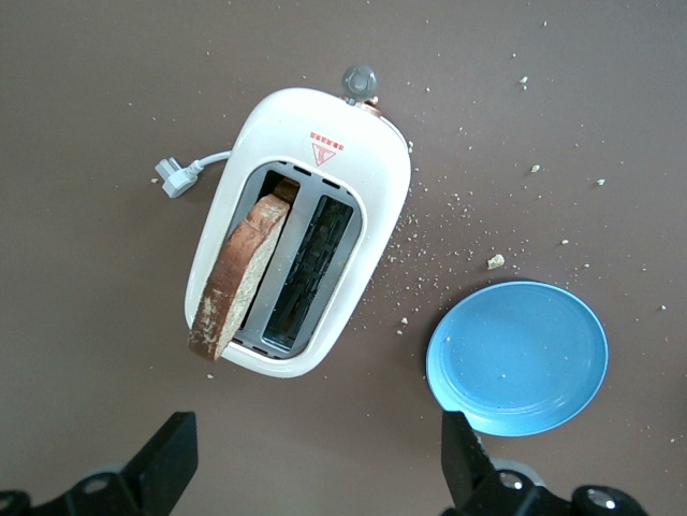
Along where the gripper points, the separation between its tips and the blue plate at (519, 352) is 31.2 cm.
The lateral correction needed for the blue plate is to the right.
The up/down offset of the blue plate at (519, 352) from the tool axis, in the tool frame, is 6.9 cm down.
